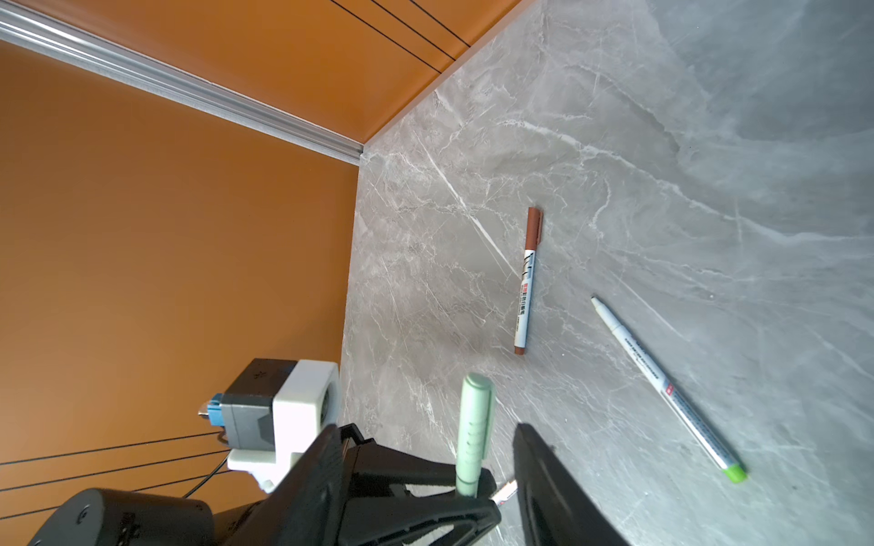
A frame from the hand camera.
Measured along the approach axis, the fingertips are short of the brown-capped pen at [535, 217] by 23.7cm.
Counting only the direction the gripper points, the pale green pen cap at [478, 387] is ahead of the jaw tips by 3.6cm.
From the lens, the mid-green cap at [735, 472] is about 18.0cm away.
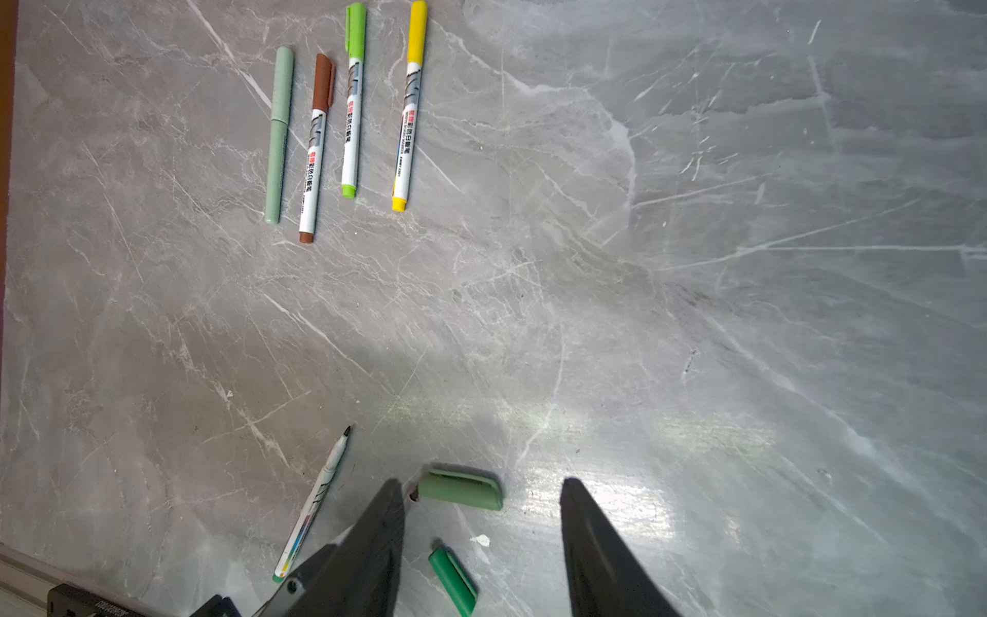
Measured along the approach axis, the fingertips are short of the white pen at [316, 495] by 11.3cm.
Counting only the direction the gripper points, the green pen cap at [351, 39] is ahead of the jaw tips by 26.4cm.
